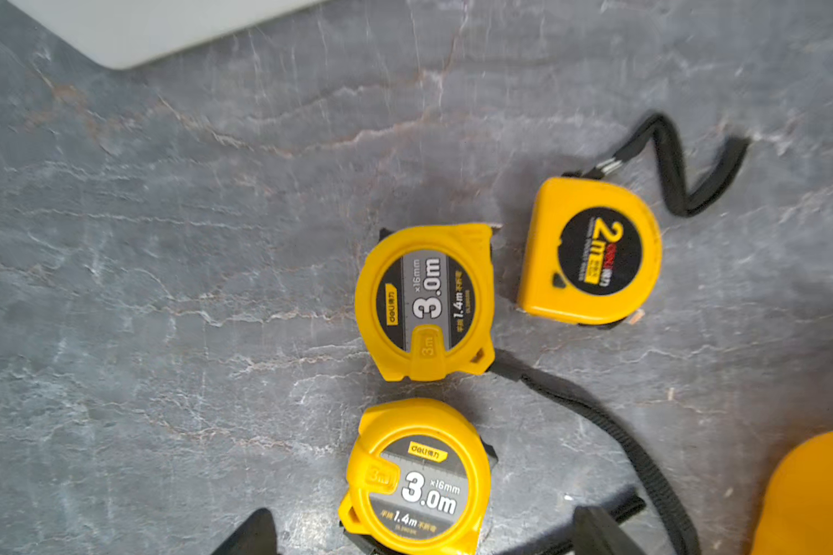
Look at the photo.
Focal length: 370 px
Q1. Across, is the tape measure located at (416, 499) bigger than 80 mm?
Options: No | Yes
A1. No

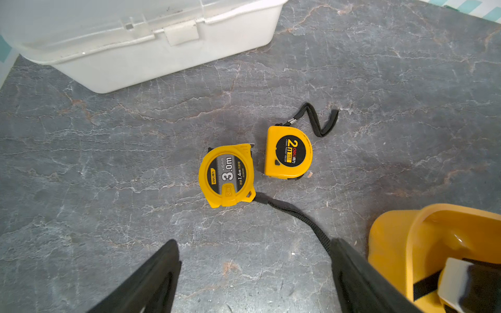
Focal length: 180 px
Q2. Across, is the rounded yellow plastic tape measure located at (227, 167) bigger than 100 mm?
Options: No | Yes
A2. No

